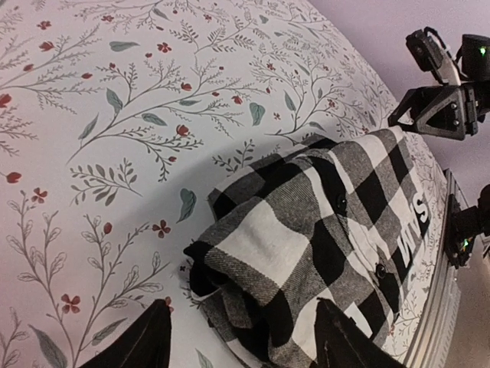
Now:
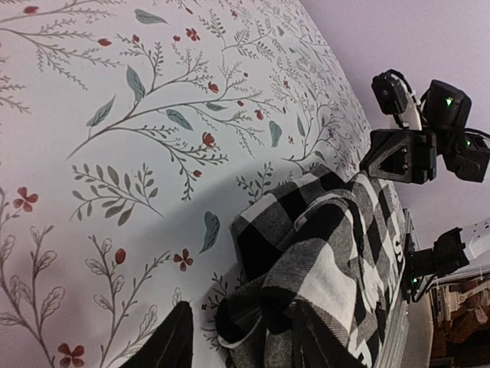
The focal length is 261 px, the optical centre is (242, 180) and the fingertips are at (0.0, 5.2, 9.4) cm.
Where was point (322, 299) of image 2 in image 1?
[243, 251]
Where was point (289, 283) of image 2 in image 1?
[213, 237]
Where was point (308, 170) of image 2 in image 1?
[300, 141]
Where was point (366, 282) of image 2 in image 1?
[355, 242]
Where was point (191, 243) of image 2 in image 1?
[168, 215]
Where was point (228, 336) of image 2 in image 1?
[197, 291]
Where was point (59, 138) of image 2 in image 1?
[59, 151]
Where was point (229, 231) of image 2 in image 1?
[206, 202]
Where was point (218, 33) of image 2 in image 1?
[190, 39]
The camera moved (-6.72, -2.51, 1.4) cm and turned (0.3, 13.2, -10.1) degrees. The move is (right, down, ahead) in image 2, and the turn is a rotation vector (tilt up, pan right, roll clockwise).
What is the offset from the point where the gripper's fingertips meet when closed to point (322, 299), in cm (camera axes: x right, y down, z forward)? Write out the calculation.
Match in image 1: (243, 251)
Lens distortion: significant, but it mostly cancels in the depth
Without the rotation = (243, 251) rotated by (-0.3, -13.2, 10.1) degrees = (169, 248)
Disparity in x = 169 − 322 = -153 px
Pixels from centre = 169 − 242 = -73 px
Depth = (focal length × move right − pixels from centre × move ahead) ÷ disparity = (261 × (-6.72) − (-73) × 1.4) ÷ (-153) = (-1753.92 − (-102.2)) ÷ (-153) = -1651.72 ÷ (-153) = 10.8 cm
Right of the camera ≈ 3.7 cm
Down from the camera ≈ 5.5 cm
Offset = (right, down, depth) − fingertips = (3.7, 5.5, 10.8) − (0.0, 5.2, 9.4) = (3.7, 0.3, 1.4) cm
Between the fingers? maybe
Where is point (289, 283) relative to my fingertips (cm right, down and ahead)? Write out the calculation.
Match in image 1: (213, 237)
Lens distortion: small
Without the rotation = (213, 237) rotated by (-0.3, -13.2, 10.1) degrees = (139, 230)
Disparity in x = 139 − 289 = -150 px
Pixels from centre = 139 − 242 = -103 px
Depth = (focal length × move right − pixels from centre × move ahead) ÷ disparity = (261 × (-6.72) − (-103) × 1.4) ÷ (-150) = (-1753.92 − (-144.2)) ÷ (-150) = -1609.72 ÷ (-150) = 10.7 cm
Right of the camera ≈ 2.1 cm
Down from the camera ≈ 4.5 cm
Offset = (right, down, depth) − fingertips = (2.1, 4.5, 10.7) − (0.0, 5.2, 9.4) = (2.1, -0.7, 1.3) cm
Between the fingers? no
